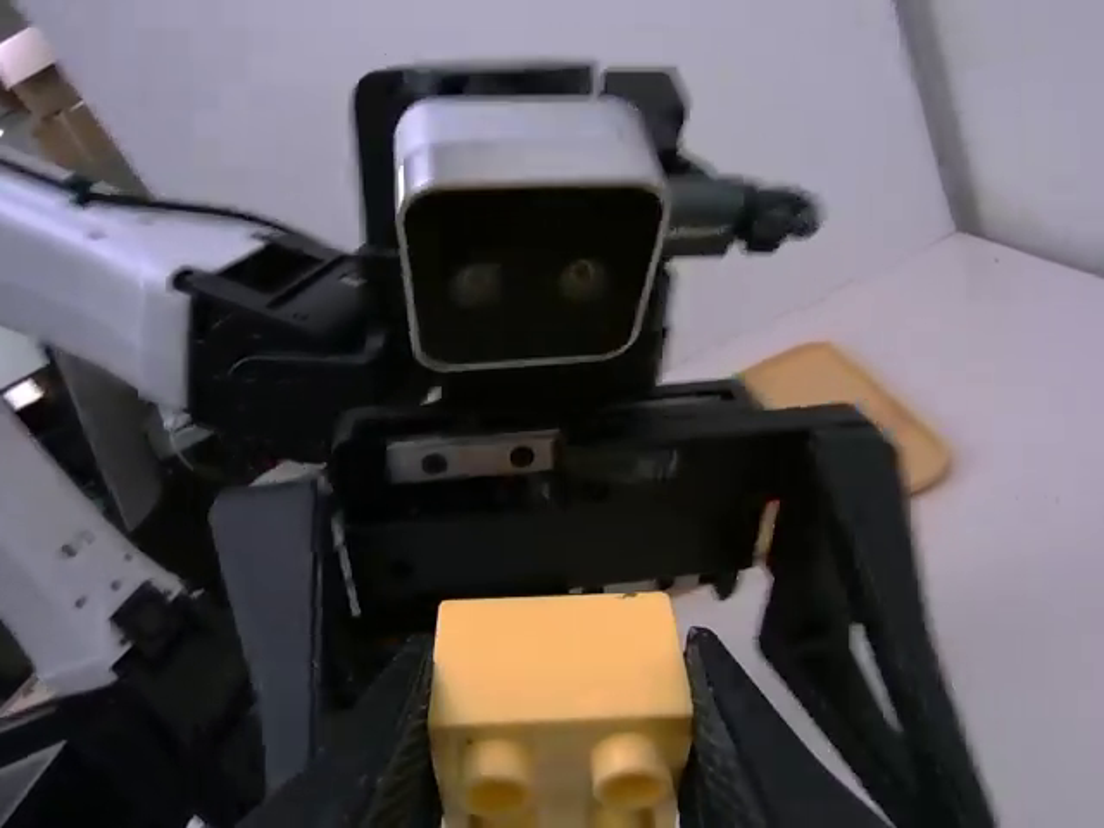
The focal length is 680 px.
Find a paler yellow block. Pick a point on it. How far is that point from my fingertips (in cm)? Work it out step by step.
Where the fingertips would meet: pixel (559, 670), depth ~ 9.5 cm
Paler yellow block: pixel (561, 708), depth ~ 8.0 cm
Ahead = object depth - fingertip depth = 8.0 - 9.5 = -1.5 cm
Right of the fingertips ~ 0.0 cm
Down from the fingertips ~ -0.1 cm
Distance = sqrt(ahead**2 + right**2 + down**2) = sqrt((-1.5)**2 + 0.0**2 + (-0.1)**2) = 1.5 cm
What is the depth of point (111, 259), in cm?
21.6
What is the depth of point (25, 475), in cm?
33.5
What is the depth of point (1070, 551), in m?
0.367
